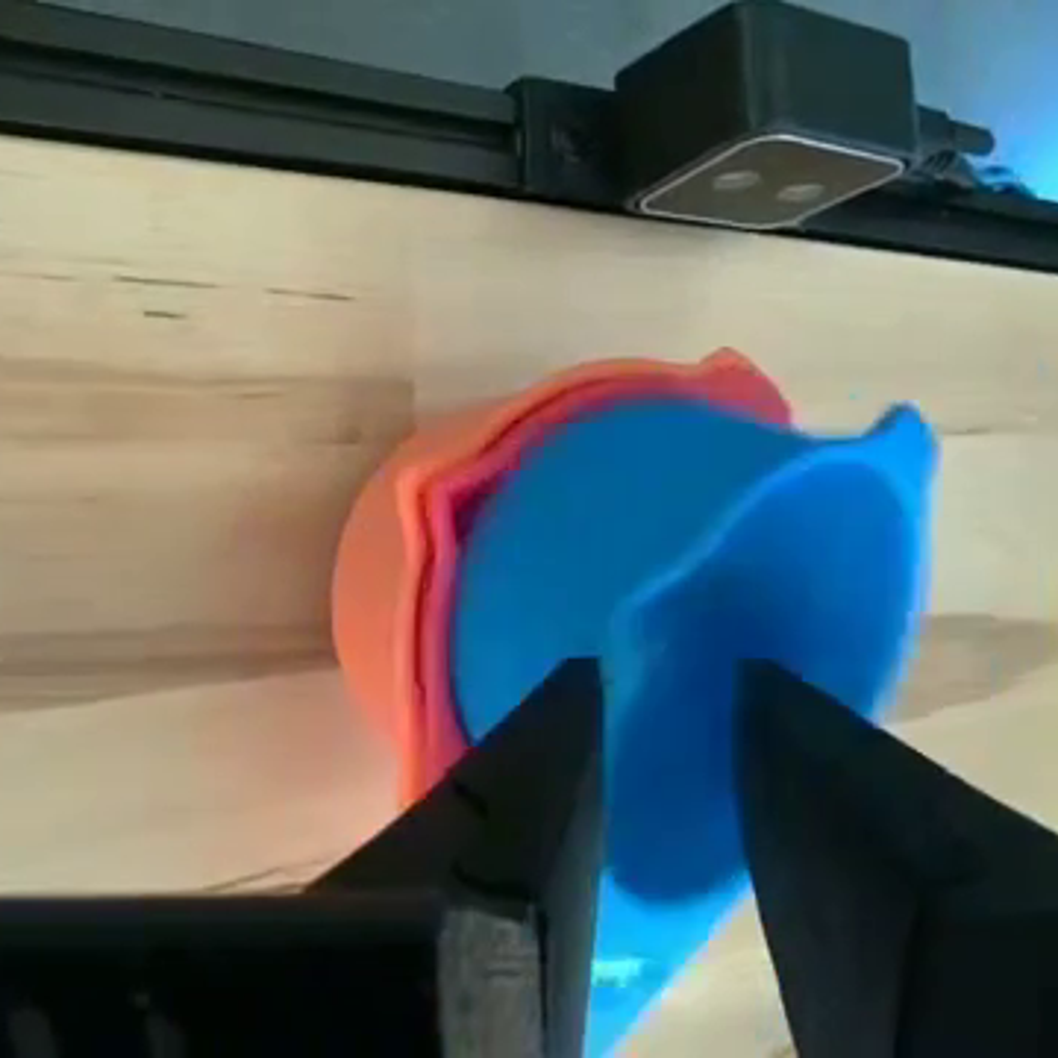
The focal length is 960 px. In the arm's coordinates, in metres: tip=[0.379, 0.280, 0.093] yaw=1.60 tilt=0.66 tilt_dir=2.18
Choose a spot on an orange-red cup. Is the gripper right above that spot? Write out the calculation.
Orange-red cup: at (386, 589)
Where the gripper would land: (365, 617)
Offset right in the image ≈ -0.013 m (as if seen from straight overhead; perspective puts the point's pixel right of the landing spot)
Offset up in the image ≈ 0.009 m
Image right, in the arm's axes = (cos(yaw), sin(yaw)) = (cos(1.60), sin(1.60)) = (-0.029, 1.000)
Image up, in the arm's axes = (-sin(yaw), cos(yaw)) = (-1.000, -0.029)
Move = offset right * image right + offset up * image up = -0.013 * (-0.029, 1.000) + 0.009 * (-1.000, -0.029) = (-0.009, -0.013) m
New position = tip + move = (0.379, 0.280) + (-0.009, -0.013) = (0.370, 0.267) m
Distance to move = sqrt((-0.009)^2 + (-0.013)^2) = 0.016 m
Lined up (within 0.02 m)? 0.016 < 0.02, so yes
